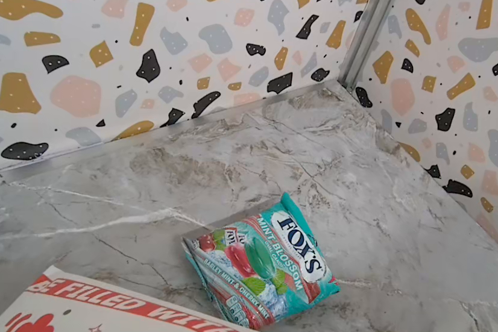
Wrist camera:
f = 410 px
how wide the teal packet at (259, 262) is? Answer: 141 mm.
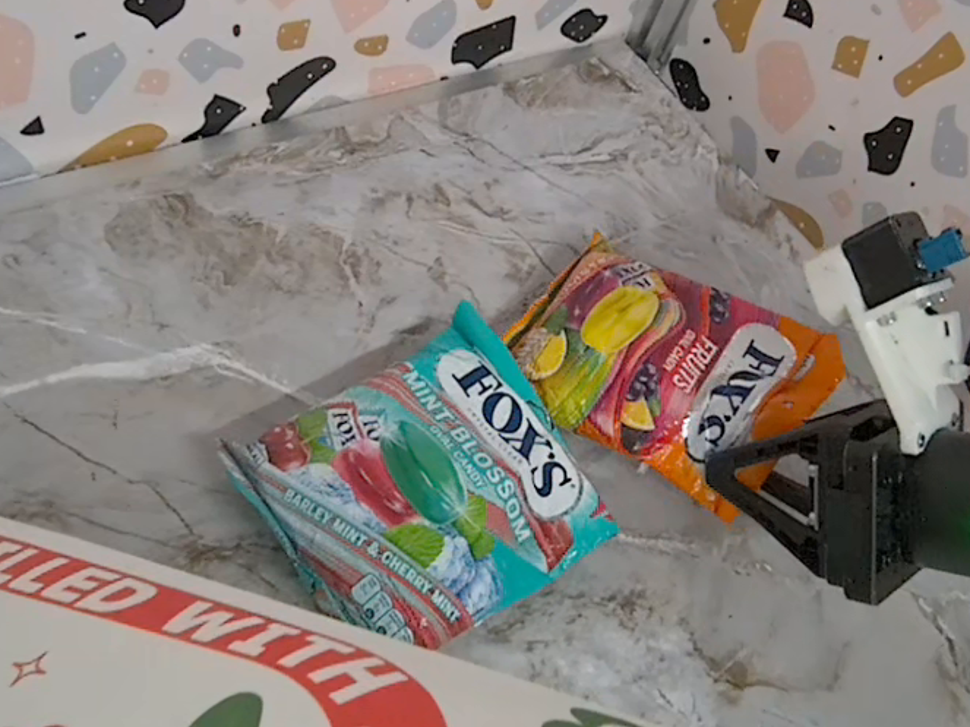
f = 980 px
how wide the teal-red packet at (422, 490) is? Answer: 139 mm.
